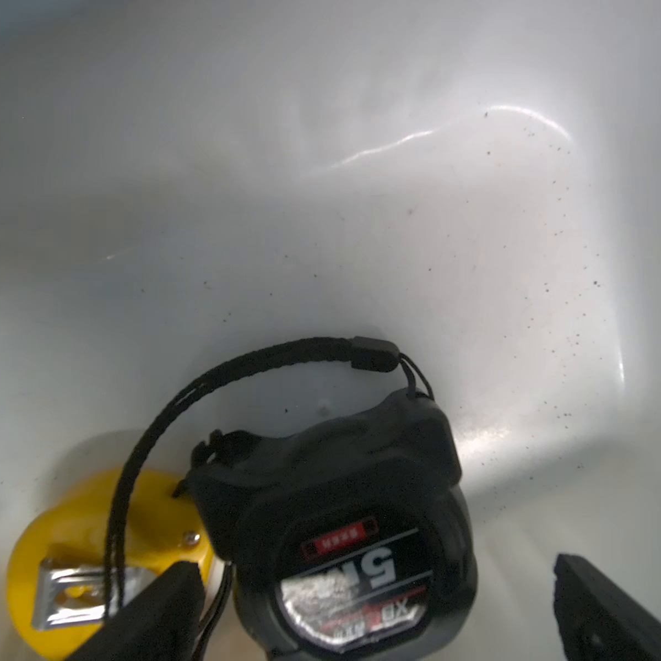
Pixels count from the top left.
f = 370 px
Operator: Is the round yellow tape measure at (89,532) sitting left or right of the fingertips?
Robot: left
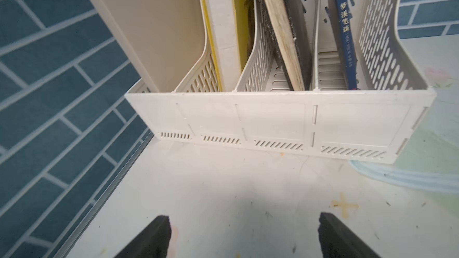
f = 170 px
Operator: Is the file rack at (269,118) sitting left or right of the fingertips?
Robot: right
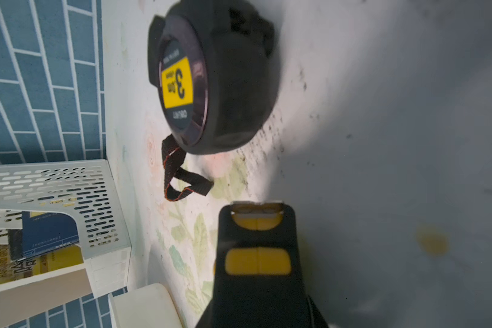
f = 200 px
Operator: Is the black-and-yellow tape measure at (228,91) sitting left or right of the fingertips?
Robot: left
